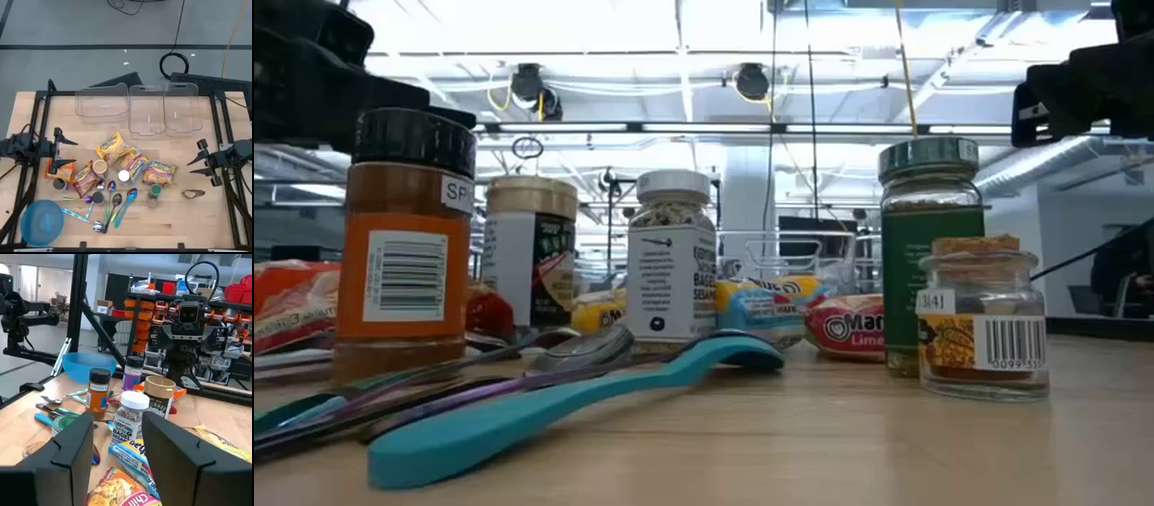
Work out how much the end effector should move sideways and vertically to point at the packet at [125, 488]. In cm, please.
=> right: 2.6 centimeters, then down: 15.9 centimeters
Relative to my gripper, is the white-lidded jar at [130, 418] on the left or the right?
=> right
